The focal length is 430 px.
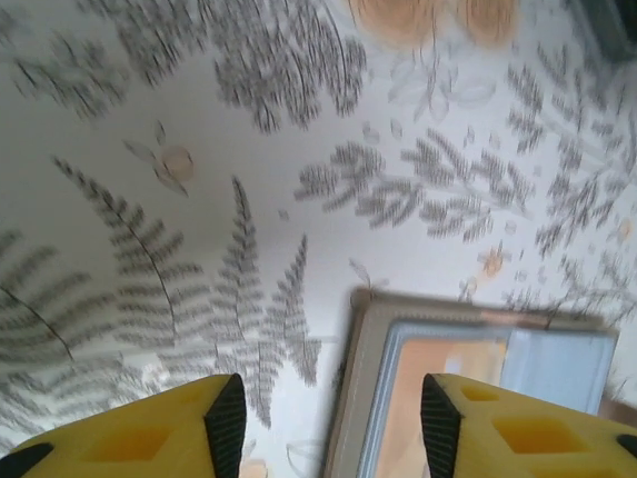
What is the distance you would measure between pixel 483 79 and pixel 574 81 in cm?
5.6

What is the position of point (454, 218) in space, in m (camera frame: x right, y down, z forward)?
(0.051, -0.008, 0.163)

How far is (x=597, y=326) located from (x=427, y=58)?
167 mm

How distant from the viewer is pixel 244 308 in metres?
0.129

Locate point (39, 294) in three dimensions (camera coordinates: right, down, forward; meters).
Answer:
(-0.067, 0.013, 0.105)

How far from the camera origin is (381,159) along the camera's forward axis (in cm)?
14.4

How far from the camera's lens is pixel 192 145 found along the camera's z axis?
0.381ft

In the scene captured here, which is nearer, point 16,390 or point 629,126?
point 16,390

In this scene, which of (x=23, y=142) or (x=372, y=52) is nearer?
(x=23, y=142)

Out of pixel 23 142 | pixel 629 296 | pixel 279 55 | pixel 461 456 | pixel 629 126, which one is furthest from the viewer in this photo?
pixel 629 296

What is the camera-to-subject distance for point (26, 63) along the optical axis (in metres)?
0.097

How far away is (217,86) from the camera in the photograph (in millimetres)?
117

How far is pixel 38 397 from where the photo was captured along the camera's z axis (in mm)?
108

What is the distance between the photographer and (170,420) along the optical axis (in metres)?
0.071

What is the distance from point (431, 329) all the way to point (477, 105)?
85mm

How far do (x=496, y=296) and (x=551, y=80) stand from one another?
93mm

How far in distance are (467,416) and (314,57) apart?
0.344 feet

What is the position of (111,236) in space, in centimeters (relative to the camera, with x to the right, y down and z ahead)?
(-5.2, -0.1, 11.0)

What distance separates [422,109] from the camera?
5.87 inches

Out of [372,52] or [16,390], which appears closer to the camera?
[16,390]

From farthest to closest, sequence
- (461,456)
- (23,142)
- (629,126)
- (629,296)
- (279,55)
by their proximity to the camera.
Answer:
(629,296), (629,126), (279,55), (23,142), (461,456)

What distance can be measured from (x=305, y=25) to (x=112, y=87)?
5.7 cm

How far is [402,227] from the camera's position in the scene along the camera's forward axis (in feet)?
0.499
